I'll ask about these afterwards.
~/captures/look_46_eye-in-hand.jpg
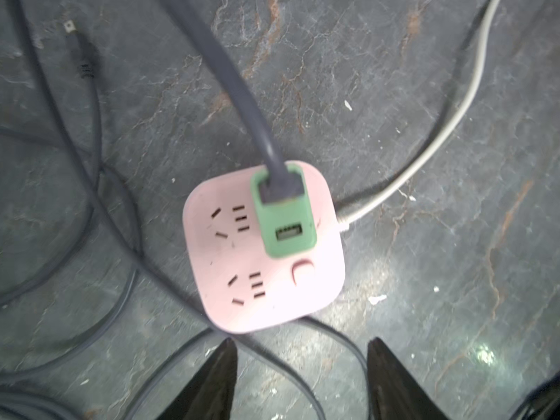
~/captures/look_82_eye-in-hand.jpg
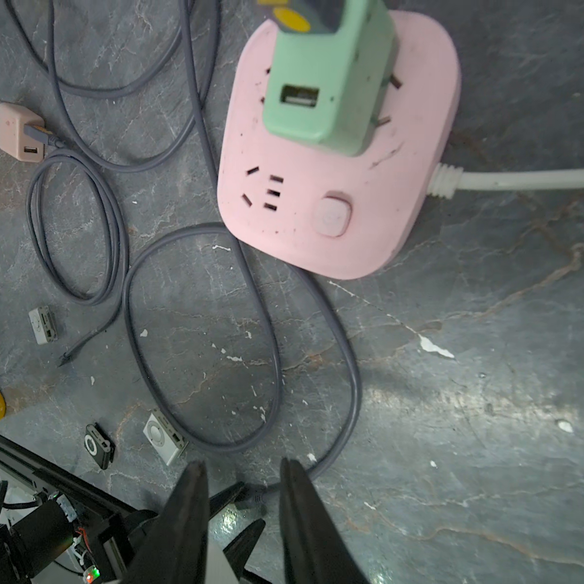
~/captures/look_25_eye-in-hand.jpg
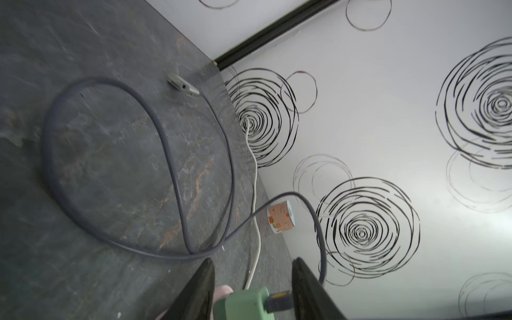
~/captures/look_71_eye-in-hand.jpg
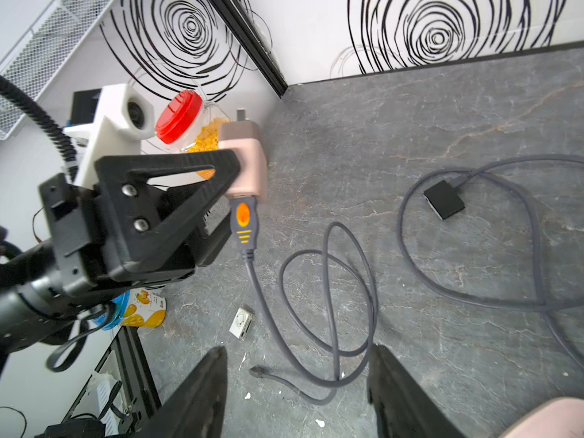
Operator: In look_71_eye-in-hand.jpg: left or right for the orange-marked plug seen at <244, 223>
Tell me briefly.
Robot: My answer: left.
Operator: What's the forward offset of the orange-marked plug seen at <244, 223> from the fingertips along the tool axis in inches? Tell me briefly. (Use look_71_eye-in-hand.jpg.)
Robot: 3.2 inches ahead.
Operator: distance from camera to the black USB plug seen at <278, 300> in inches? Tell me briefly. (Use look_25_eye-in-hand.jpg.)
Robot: Looks like 5.7 inches.
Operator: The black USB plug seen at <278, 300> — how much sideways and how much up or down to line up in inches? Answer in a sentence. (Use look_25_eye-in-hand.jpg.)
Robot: Move 0.8 inches to the right and 2.8 inches down.
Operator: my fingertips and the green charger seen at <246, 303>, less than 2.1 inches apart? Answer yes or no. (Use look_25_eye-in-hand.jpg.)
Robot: no
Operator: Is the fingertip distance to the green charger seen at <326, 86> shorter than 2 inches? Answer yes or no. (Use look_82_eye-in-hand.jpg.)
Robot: no
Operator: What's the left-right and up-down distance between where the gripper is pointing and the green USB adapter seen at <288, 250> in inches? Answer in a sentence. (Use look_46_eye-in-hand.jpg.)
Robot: The move is 0.3 inches to the left and 0.9 inches up.
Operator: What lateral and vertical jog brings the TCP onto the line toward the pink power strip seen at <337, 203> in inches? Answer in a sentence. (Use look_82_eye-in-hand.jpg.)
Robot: Move 1.5 inches to the right and 2.2 inches up to align with the pink power strip seen at <337, 203>.
